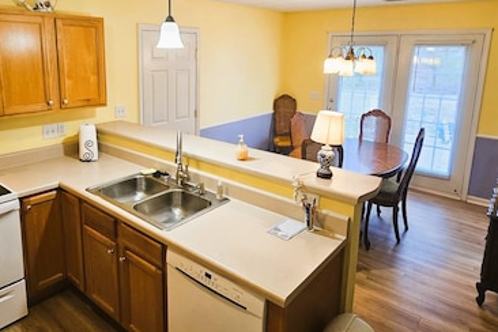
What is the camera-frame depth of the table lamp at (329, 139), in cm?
197.2
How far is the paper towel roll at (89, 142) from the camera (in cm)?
302.7
